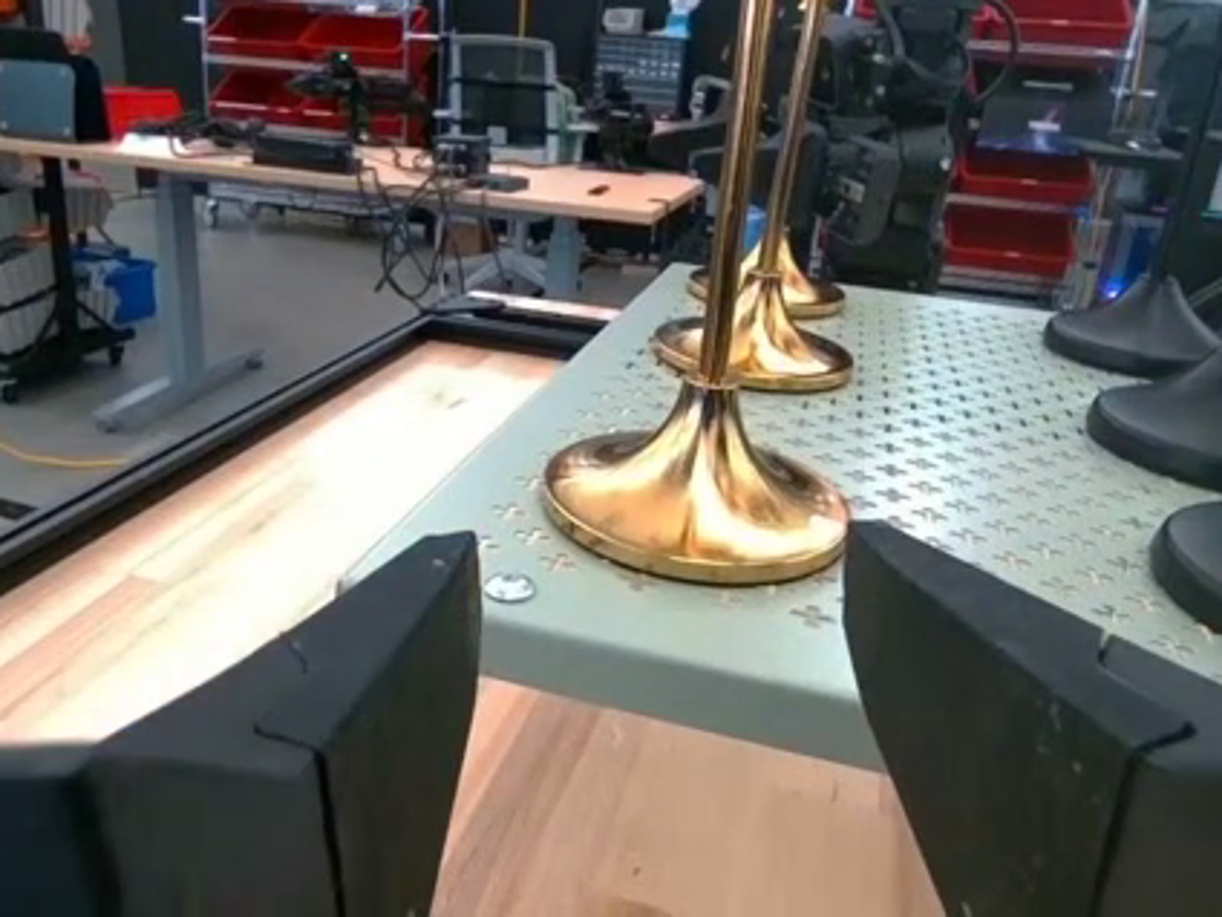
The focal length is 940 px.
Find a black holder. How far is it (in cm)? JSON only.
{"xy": [1142, 335], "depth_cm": 34.2}
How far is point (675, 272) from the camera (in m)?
0.434
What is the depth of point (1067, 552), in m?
0.207
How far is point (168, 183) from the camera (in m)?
2.575
